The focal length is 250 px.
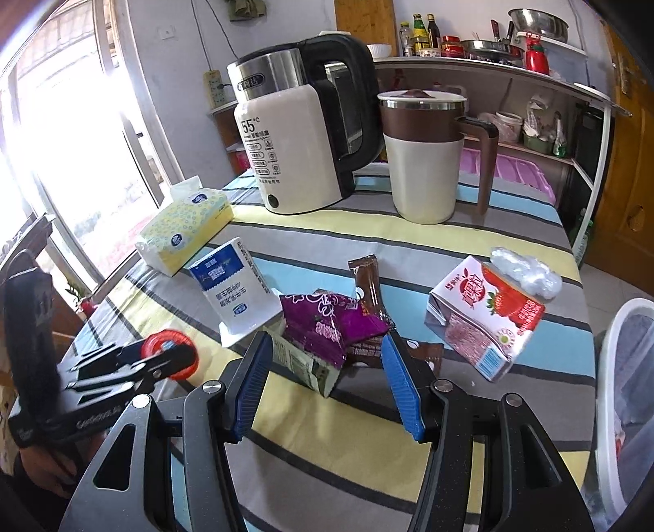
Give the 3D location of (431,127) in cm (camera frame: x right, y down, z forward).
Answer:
(9.3, -12.9, 17.8)

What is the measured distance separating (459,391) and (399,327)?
0.11 meters

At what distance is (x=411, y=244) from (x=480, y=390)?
15.3 centimetres

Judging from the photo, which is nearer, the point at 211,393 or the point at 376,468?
the point at 211,393

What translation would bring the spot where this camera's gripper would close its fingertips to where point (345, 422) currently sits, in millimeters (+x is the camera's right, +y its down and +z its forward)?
(11, 55, 7)

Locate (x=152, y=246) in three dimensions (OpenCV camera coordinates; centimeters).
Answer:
(-21.6, -3.6, 26.1)

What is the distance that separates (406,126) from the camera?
0.19m

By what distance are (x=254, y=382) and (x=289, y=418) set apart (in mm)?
75

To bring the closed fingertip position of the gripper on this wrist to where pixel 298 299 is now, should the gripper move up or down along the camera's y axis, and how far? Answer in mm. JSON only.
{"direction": "up", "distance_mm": 22}

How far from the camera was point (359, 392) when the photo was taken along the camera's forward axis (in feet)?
0.49

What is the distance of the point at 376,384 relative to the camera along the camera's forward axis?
0.494 feet

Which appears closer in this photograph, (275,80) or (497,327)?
(497,327)

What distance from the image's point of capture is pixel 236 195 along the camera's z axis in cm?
42.5

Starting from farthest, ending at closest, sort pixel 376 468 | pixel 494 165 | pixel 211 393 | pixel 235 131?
pixel 235 131 > pixel 494 165 > pixel 376 468 > pixel 211 393

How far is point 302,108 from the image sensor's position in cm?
23.6

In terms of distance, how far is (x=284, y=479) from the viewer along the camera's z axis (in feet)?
0.37

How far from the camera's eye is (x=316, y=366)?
140 mm

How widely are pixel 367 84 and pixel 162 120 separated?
1.21m

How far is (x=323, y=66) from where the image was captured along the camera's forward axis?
0.22m

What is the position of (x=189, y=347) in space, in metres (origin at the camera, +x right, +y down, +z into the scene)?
(-0.103, 0.054, 0.165)

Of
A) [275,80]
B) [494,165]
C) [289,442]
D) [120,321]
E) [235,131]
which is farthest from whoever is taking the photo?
[235,131]

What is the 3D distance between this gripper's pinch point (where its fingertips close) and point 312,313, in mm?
21

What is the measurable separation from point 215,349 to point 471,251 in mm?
253

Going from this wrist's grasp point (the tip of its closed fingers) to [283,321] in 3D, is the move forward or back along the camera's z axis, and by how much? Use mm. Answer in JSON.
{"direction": "forward", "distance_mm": 48}

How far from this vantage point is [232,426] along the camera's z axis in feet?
0.21

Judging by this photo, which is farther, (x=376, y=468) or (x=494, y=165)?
(x=494, y=165)

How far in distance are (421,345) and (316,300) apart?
7.6cm
